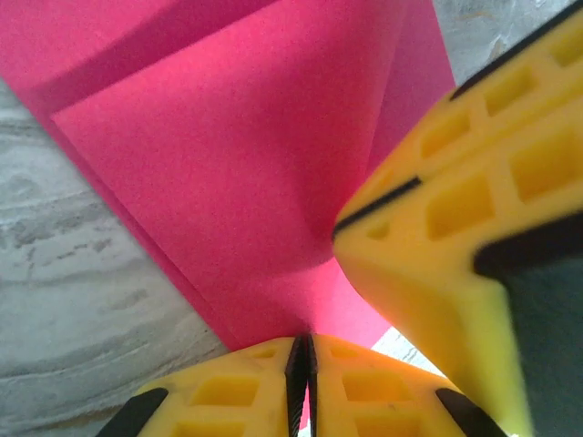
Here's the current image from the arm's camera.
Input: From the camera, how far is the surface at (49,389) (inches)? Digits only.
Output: 2.6
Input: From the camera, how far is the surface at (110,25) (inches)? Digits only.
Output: 2.3
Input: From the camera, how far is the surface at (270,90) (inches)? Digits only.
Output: 3.0
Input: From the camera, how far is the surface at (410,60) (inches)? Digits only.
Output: 3.8
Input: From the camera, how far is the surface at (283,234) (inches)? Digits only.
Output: 3.3
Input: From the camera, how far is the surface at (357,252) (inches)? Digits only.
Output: 2.4
